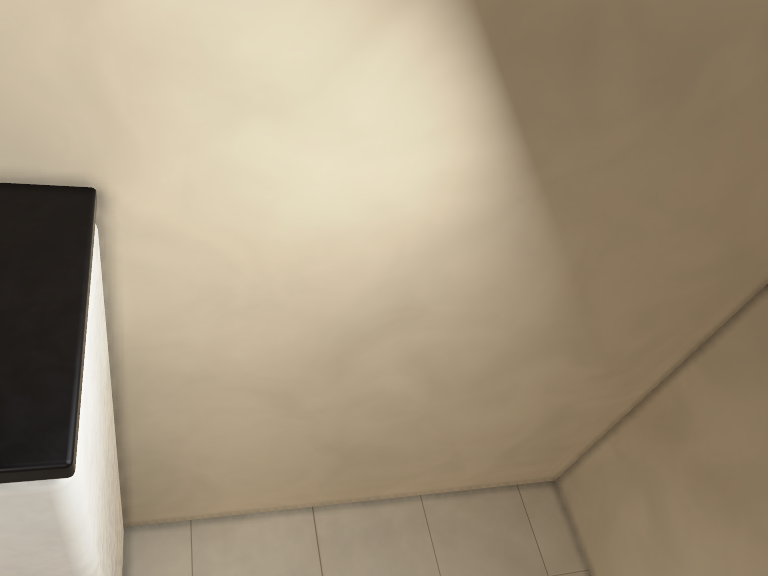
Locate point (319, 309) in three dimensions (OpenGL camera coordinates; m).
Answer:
(-0.175, -0.058, -1.770)

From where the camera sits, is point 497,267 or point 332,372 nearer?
point 497,267

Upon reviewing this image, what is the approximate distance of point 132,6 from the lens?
1.04 m

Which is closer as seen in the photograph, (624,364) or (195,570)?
(624,364)

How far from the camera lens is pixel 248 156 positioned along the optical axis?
131.7cm

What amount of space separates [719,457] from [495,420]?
80.8 cm

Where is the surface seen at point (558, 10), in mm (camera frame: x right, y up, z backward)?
(322, 512, -1203)

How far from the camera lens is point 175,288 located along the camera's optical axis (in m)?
1.58

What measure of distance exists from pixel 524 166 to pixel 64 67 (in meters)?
0.96

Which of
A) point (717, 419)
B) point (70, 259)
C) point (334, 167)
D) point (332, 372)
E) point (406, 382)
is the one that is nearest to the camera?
point (70, 259)

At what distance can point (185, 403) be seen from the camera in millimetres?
2004

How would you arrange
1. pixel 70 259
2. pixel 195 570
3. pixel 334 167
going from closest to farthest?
pixel 70 259, pixel 334 167, pixel 195 570

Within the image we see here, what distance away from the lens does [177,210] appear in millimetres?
1389

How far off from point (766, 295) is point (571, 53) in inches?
53.76

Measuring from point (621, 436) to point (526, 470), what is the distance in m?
0.50

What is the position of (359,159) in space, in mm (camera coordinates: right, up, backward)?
(-52, 273, -1384)

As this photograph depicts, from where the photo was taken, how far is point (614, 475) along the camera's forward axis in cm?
289.3

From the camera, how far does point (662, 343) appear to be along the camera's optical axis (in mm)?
2363

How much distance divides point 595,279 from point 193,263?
1.15 metres

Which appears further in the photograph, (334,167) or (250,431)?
(250,431)

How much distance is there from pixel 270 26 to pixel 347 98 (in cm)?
20.7

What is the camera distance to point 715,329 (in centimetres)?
236.3

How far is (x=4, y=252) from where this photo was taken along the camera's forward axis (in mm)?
1145
